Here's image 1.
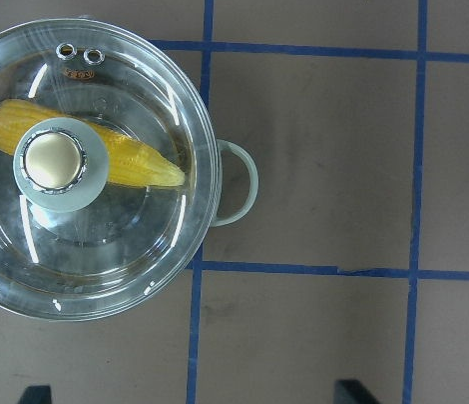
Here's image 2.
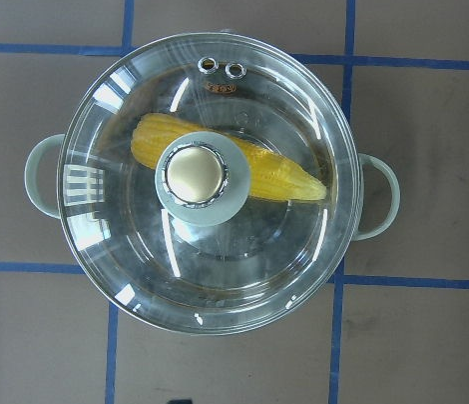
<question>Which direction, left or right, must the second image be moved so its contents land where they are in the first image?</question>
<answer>left</answer>
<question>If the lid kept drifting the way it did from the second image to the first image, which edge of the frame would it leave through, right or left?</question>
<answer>left</answer>
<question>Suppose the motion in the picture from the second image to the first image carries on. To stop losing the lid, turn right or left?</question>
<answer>left</answer>
